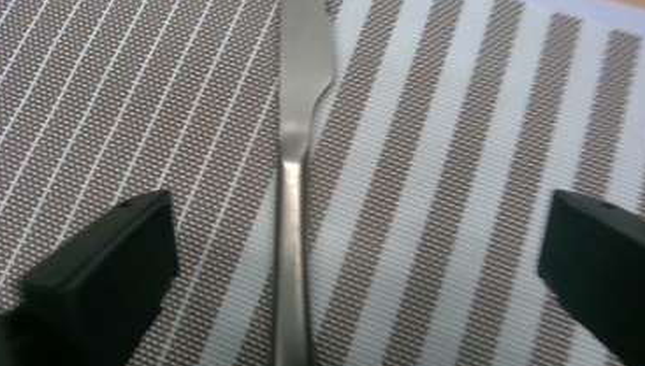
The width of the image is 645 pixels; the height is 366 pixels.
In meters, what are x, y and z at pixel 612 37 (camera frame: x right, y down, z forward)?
(0.112, -0.056, 0.146)

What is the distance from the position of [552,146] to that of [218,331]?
0.438 feet

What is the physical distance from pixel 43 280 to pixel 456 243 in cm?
11.5

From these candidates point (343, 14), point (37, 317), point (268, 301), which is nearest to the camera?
point (37, 317)

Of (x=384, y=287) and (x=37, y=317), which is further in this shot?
(x=384, y=287)

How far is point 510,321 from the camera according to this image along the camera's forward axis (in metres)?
0.13

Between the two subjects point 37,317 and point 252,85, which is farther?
point 252,85

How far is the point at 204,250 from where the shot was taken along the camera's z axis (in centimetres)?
13.2

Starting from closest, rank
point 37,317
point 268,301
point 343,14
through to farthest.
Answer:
point 37,317, point 268,301, point 343,14

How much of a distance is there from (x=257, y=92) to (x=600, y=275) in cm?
11.7

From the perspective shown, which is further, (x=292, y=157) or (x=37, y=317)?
(x=292, y=157)

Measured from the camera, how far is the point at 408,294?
0.13 m

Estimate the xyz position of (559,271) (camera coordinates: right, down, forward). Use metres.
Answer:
(0.052, 0.020, 0.084)

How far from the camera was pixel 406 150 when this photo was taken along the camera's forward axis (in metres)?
0.14

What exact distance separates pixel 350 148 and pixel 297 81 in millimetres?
32

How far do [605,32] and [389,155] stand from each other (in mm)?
99

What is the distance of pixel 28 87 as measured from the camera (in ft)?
0.48

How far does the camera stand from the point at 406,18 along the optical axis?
14.9 cm

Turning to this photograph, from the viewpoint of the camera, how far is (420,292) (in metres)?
0.13

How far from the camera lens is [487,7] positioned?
5.89 inches

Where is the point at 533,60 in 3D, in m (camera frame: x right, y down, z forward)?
(0.080, -0.047, 0.145)

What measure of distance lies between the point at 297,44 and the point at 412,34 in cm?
4.4

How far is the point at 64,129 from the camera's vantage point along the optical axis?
0.14 metres
